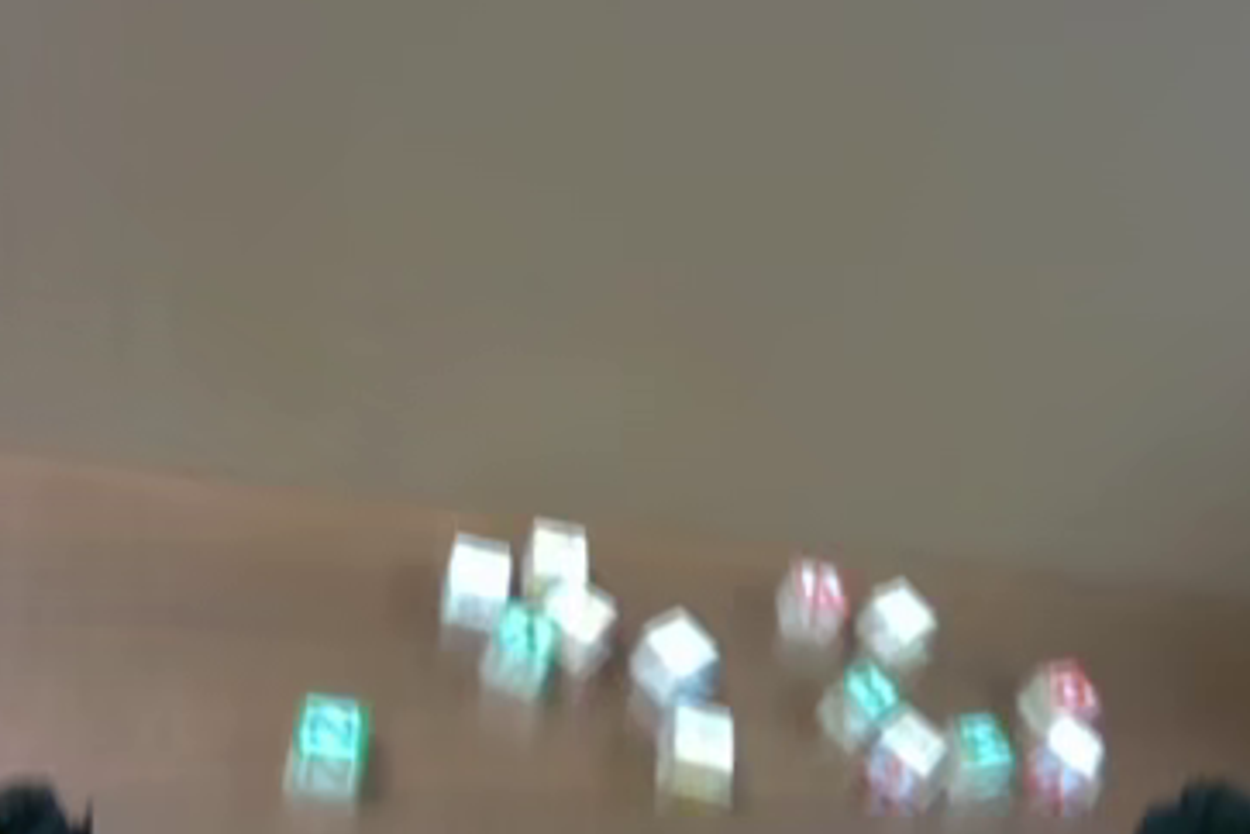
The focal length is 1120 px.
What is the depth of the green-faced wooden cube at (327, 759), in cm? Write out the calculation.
Real span: about 4.4 cm
Edges: (323, 797), (335, 698)
Span in the image = sqrt((335 - 323)^2 + (797 - 698)^2) = 100 px
Distance from the camera = focal length * real span / span in the image = 1120 * 4.4 / 100 = 49.3 cm
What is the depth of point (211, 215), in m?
0.509
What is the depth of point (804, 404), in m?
0.634
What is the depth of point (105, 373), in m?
0.557
